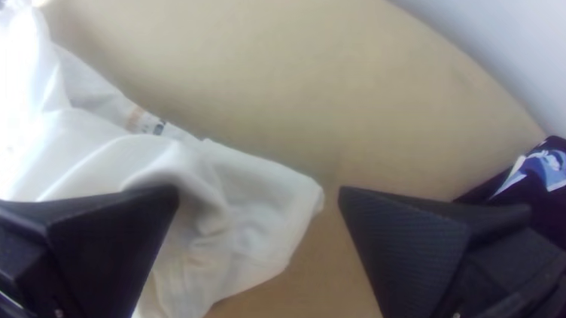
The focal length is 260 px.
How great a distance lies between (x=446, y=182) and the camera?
205 mm

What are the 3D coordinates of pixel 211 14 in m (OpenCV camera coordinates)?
(-0.072, -0.148, 0.229)

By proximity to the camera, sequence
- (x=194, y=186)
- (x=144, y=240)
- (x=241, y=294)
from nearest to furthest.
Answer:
(x=144, y=240), (x=194, y=186), (x=241, y=294)

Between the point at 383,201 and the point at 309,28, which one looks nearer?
the point at 383,201

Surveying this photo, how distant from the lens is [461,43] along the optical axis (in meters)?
0.310

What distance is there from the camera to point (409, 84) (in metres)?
0.218

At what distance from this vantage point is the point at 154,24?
228 millimetres

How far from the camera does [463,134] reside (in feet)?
0.694

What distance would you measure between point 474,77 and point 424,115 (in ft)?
0.318

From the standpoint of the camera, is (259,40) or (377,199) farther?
(259,40)

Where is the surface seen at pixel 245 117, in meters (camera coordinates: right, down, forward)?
(-0.031, -0.034, 0.213)

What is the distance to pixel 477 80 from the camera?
8.66 inches

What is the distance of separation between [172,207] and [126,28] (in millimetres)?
252

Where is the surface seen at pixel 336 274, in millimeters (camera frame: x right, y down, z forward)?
(45, 96, 195)

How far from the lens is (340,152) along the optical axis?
8.23 inches

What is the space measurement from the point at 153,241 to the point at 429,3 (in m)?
0.424

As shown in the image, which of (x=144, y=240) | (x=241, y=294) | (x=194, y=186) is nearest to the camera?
(x=144, y=240)

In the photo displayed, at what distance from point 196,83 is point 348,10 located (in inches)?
6.78

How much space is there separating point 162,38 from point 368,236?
255 mm

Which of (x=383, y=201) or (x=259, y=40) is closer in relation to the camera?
(x=383, y=201)

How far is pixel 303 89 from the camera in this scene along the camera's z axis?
0.217 meters

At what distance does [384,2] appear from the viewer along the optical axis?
9.15 inches

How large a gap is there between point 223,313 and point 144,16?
317 mm
